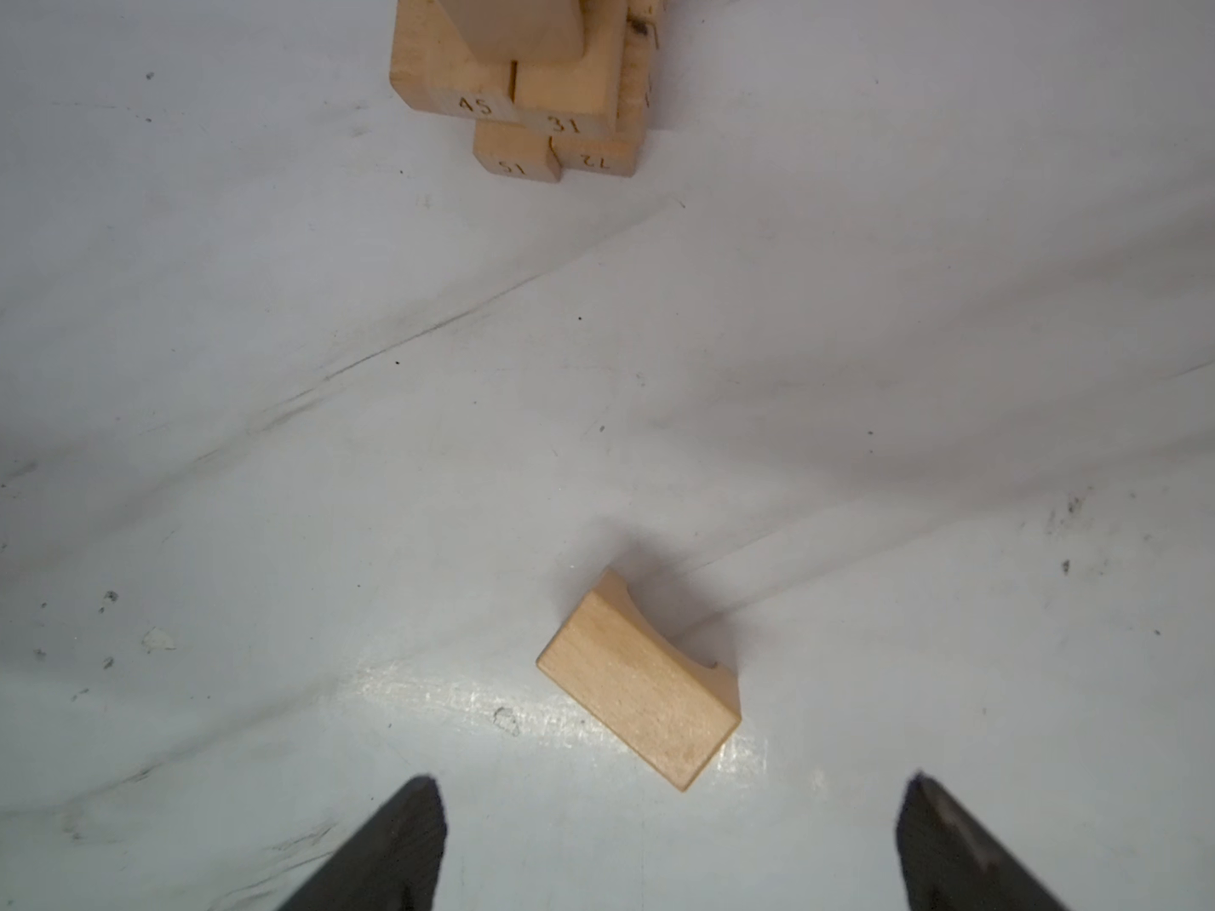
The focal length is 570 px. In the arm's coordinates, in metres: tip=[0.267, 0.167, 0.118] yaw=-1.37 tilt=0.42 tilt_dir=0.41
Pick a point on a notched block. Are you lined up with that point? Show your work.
Notched block: pixel (638, 678)
Where the gripper would land: (691, 620)
Gap right in the image: about -0.015 m
Gap up in the image: about -0.009 m
Image right, in the arm's axes = (cos(yaw), sin(yaw)) = (cos(-1.37), sin(-1.37)) = (0.199, -0.980)
Image up, in the arm's axes = (-sin(yaw), cos(yaw)) = (0.980, 0.199)
Move = gap right * image right + gap up * image up = -0.015 * (0.199, -0.980) + (-0.009) * (0.980, 0.199) = (-0.012, 0.013) m
New position = tip + move = (0.267, 0.167) + (-0.012, 0.013) = (0.255, 0.180) m
Length of the move = sqrt((-0.012)^2 + 0.013^2) = 0.018 m
Lined up (within 0.02 m)? 0.018 < 0.02, so yes
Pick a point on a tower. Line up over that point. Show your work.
Tower: pixel (518, 87)
Where the gripper would land: (691, 620)
Gap right in the image: about -0.042 m
Gap up in the image: about 0.144 m
Image right, in the arm's axes = (cos(yaw), sin(yaw)) = (cos(-1.37), sin(-1.37)) = (0.199, -0.980)
Image up, in the arm's axes = (-sin(yaw), cos(yaw)) = (0.980, 0.199)
Move = gap right * image right + gap up * image up = -0.042 * (0.199, -0.980) + 0.144 * (0.980, 0.199) = (0.133, 0.070) m
New position = tip + move = (0.267, 0.167) + (0.133, 0.070) = (0.400, 0.237) m
Length of the move = sqrt(0.133^2 + 0.070^2) = 0.150 m
Lined up before the move (within 0.02 m)? 0.150 >= 0.02, so no
